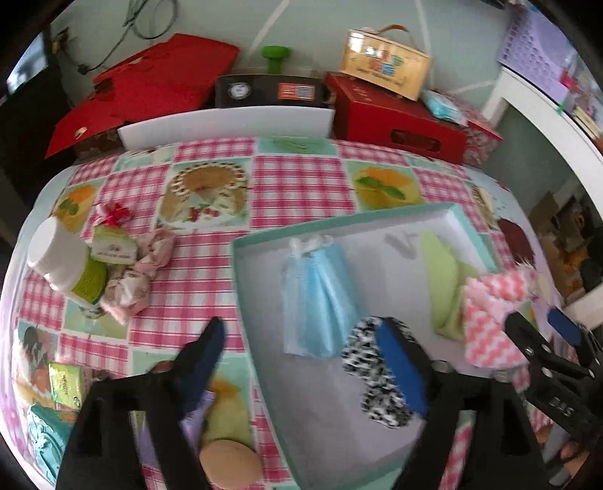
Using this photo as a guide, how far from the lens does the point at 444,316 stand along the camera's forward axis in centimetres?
20.1

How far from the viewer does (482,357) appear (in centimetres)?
15.8

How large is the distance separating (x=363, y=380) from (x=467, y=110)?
2.520ft

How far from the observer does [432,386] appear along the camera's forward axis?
0.204 feet

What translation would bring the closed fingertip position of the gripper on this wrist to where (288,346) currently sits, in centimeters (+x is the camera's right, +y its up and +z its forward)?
(-0.9, -2.9, 3.1)

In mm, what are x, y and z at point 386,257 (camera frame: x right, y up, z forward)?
(93, 2, 238)

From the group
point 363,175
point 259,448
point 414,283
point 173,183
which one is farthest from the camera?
point 363,175

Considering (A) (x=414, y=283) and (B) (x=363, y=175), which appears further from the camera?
(B) (x=363, y=175)

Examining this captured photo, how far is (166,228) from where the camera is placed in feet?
0.758

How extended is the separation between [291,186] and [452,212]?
0.744 feet

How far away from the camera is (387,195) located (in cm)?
29.0

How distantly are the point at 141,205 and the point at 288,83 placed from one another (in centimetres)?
29.7

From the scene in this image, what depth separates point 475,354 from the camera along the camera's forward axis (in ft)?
0.541

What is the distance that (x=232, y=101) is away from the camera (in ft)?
0.996

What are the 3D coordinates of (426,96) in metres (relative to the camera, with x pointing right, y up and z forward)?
(0.325, 0.420, 0.420)

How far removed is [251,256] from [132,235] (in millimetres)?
157

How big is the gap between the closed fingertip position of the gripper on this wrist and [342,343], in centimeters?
6.0

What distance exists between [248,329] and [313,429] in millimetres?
100

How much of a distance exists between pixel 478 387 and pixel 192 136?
0.467 m

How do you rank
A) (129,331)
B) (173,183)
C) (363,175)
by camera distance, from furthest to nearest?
1. (363,175)
2. (173,183)
3. (129,331)

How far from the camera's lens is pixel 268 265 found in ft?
0.719

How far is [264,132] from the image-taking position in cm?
35.5

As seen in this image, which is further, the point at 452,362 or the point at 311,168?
the point at 311,168

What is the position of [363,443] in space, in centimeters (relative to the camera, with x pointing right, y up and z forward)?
(5.4, -15.8, 14.6)

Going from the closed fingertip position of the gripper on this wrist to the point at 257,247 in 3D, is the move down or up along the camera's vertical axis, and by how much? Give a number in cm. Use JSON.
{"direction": "up", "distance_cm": 4.5}

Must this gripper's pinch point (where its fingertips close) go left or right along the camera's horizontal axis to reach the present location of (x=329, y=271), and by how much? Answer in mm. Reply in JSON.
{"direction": "right", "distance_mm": 24}

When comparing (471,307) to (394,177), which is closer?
(471,307)
